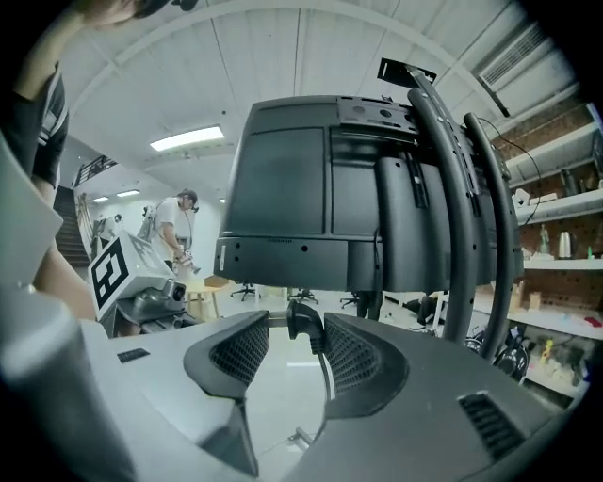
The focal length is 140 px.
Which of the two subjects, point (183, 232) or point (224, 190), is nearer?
point (183, 232)

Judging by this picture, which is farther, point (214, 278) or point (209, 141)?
point (209, 141)

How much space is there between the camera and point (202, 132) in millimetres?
1269

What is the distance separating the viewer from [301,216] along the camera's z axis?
0.317 meters

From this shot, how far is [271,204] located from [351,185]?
19.7cm

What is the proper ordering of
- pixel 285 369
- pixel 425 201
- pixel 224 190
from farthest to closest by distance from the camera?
pixel 224 190
pixel 285 369
pixel 425 201

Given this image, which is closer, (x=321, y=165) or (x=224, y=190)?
(x=321, y=165)

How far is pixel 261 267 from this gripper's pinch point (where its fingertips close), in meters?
0.192

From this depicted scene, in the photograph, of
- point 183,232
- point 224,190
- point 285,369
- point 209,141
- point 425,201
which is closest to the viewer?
point 425,201

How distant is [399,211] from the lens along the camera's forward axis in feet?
0.851

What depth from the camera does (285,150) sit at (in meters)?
0.350

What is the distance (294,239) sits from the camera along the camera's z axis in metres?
0.284

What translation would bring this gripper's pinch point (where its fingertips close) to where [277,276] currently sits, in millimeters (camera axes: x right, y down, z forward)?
(-35, 13, 172)

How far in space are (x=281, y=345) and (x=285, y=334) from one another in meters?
0.236

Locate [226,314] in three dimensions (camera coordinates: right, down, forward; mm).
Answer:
(-1139, 1139, 1984)

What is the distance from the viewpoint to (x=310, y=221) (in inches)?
12.31

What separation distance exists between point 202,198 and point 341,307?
4416mm

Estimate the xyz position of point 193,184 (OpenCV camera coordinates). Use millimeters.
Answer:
(-2902, -1614, 3268)

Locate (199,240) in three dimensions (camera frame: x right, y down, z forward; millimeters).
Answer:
(-2729, -73, 3468)

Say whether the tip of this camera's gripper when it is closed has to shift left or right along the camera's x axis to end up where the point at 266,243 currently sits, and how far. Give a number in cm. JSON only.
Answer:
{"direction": "left", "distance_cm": 6.0}

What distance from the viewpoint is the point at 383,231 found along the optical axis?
0.280m

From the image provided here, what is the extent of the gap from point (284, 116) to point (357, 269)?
50.8 centimetres

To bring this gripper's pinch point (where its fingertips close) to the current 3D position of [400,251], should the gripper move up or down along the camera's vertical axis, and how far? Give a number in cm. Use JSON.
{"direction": "up", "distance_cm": 3.6}

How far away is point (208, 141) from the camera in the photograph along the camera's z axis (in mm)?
1895

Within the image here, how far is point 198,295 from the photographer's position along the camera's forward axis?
1079mm

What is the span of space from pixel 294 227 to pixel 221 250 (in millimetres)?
192

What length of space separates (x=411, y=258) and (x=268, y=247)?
291 mm
